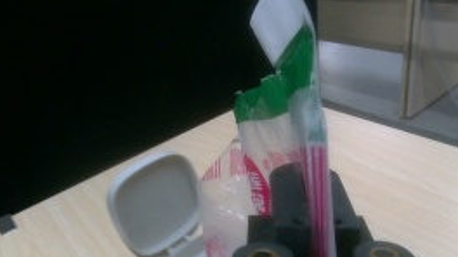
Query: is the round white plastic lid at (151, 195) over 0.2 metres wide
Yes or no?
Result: no
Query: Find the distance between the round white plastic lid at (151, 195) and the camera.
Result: The round white plastic lid at (151, 195) is at a depth of 0.293 metres.
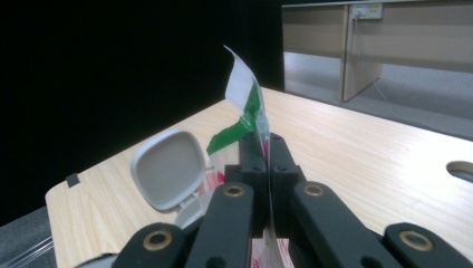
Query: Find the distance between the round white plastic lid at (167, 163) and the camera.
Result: The round white plastic lid at (167, 163) is at a depth of 0.244 metres.
